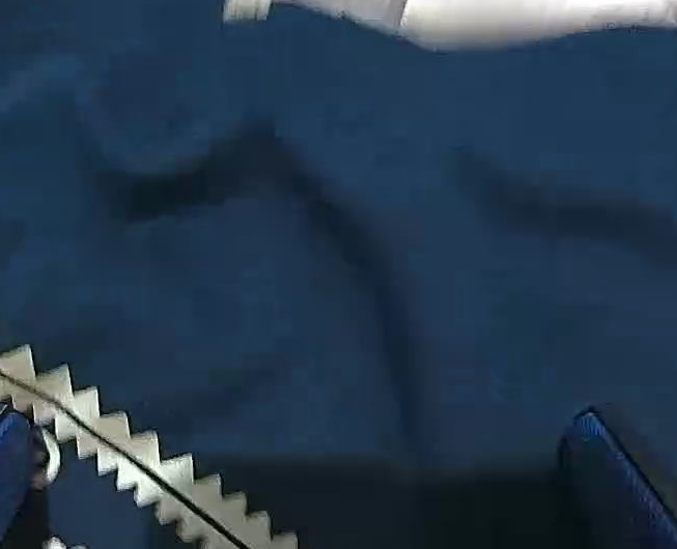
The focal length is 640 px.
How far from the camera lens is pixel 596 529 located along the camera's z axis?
0.094 metres

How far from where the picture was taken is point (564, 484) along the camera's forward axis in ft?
0.347

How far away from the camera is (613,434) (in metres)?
0.094

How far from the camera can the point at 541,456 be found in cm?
11.0
